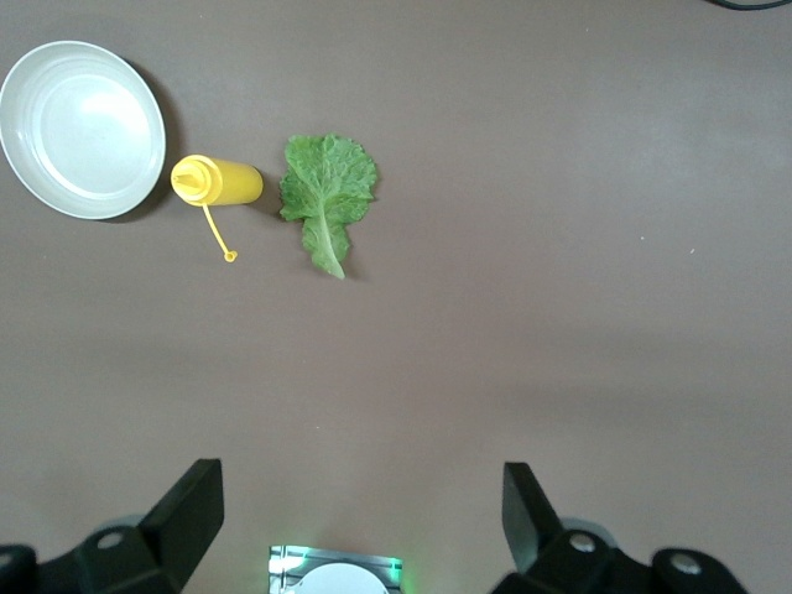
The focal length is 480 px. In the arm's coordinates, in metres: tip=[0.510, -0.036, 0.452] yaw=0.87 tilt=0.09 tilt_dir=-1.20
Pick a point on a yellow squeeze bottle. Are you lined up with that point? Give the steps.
Yellow squeeze bottle: pixel (204, 182)
Spot straight below the gripper: (402, 276)
Offset right in the picture: about -0.179 m
Offset up in the picture: about 0.112 m
Picture right, in the arm's axes = (cos(yaw), sin(yaw)) = (cos(0.87), sin(0.87)) = (0.645, 0.764)
Picture up, in the arm's axes = (-sin(yaw), cos(yaw)) = (-0.764, 0.645)
Move = offset right * picture right + offset up * picture up = -0.179 * (0.645, 0.764) + 0.112 * (-0.764, 0.645) = (-0.201, -0.065) m
New position = tip + move = (0.510, -0.036) + (-0.201, -0.065) = (0.309, -0.101) m
Length of the move = sqrt((-0.201)^2 + (-0.065)^2) = 0.211 m
Lined up (within 0.02 m)? 0.211 >= 0.02, so no
